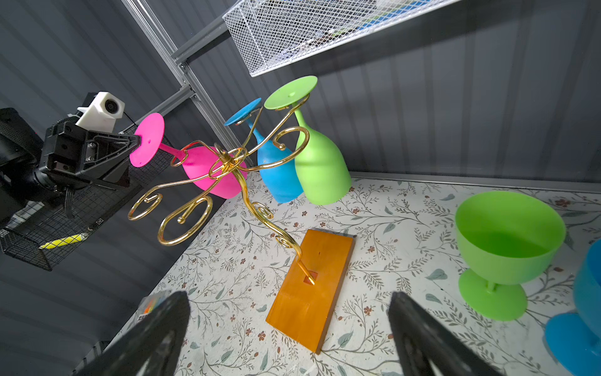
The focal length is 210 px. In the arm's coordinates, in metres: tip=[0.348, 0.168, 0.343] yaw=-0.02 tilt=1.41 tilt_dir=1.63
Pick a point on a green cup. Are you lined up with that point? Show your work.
Green cup: at (507, 240)
Going straight down, the gripper lands: below the picture
Offset right in the picture ≈ 0.207 m
Offset up in the picture ≈ 0.125 m
Picture right, in the arm's axes = (cos(yaw), sin(yaw)) = (cos(-0.02), sin(-0.02)) = (1.000, -0.020)
Picture up, in the arm's axes = (-sin(yaw), cos(yaw)) = (0.020, 1.000)
Move = offset right × picture right + offset up × picture up = 0.207 × (1.000, -0.020) + 0.125 × (0.020, 1.000) = (0.209, 0.121) m
Target = tip + move = (0.348, 0.168) + (0.209, 0.121) = (0.557, 0.289) m
Distance to move = √(0.209² + 0.121²) = 0.241 m
Lined up (within 0.02 m)? 0.241 ≥ 0.02, so no
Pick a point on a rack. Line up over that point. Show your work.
Rack: at (240, 182)
Going straight down, the gripper lands: below the picture
Offset right in the picture ≈ -0.090 m
Offset up in the picture ≈ 0.187 m
Picture right, in the arm's axes = (cos(yaw), sin(yaw)) = (cos(-0.02), sin(-0.02)) = (1.000, -0.020)
Picture up, in the arm's axes = (-sin(yaw), cos(yaw)) = (0.020, 1.000)
Move = offset right × picture right + offset up × picture up = -0.090 × (1.000, -0.020) + 0.187 × (0.020, 1.000) = (-0.086, 0.189) m
Target = tip + move = (0.348, 0.168) + (-0.086, 0.189) = (0.262, 0.357) m
Distance to move = √((-0.086)² + 0.189²) = 0.208 m
Already lined up (within 0.02 m)? 0.208 ≥ 0.02, so no
